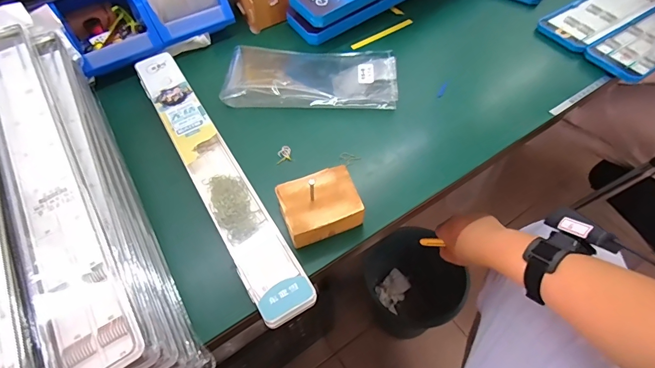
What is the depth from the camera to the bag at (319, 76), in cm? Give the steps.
Edge pixels: (225, 76), (397, 77)
Actual size parallel to the image plane ≈ 25.7 cm
Size in the image = √((397 - 225)² + (77 - 76)²) = 172 px
Focal length ≈ 380 px
Depth = focal length × actual size / size in the image = 380 × 25.7 / 172 = 56.8 cm
